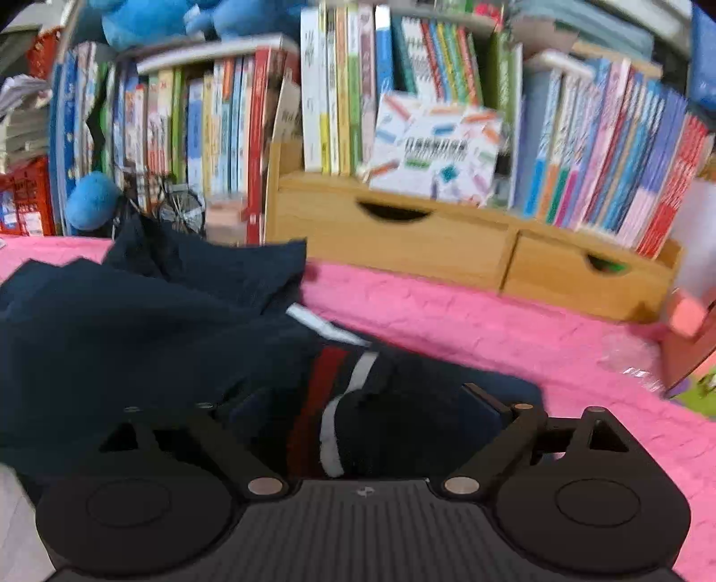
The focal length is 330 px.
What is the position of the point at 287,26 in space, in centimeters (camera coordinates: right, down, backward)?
(-8.7, -31.8, -27.1)

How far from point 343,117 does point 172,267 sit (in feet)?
0.76

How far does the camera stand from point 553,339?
0.27 metres

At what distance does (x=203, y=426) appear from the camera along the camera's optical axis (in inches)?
2.97

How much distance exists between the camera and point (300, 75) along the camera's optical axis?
305mm

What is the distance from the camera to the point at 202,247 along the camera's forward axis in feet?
0.90

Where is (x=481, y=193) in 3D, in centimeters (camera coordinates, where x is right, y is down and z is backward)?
(10.8, -10.7, -28.3)

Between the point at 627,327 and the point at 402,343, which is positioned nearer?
the point at 402,343

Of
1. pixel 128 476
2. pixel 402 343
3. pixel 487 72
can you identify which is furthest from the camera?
pixel 487 72

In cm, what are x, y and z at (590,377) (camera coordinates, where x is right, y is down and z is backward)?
(18.4, 5.5, -22.5)

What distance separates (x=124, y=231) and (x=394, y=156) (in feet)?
0.82

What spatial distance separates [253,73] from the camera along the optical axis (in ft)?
0.89

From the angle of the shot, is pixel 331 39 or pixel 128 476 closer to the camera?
pixel 128 476

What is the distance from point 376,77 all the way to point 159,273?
288mm

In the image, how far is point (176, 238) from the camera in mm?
267

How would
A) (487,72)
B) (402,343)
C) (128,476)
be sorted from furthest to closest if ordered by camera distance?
(487,72), (402,343), (128,476)

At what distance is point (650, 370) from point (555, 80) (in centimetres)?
29.4

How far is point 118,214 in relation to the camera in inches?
13.06

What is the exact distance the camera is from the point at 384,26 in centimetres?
26.4

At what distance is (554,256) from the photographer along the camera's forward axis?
29.1cm

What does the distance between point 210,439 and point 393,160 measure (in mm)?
272

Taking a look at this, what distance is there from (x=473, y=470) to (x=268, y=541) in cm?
4.2

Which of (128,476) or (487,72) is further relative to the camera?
(487,72)
